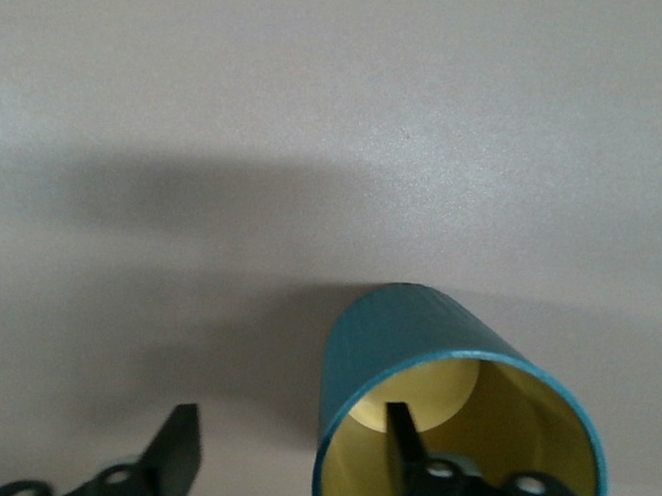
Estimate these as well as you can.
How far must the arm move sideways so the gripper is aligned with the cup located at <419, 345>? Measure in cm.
3.8 cm right
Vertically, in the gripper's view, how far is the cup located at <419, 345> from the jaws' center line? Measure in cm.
3.6 cm up
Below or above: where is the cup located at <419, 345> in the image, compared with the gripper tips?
above
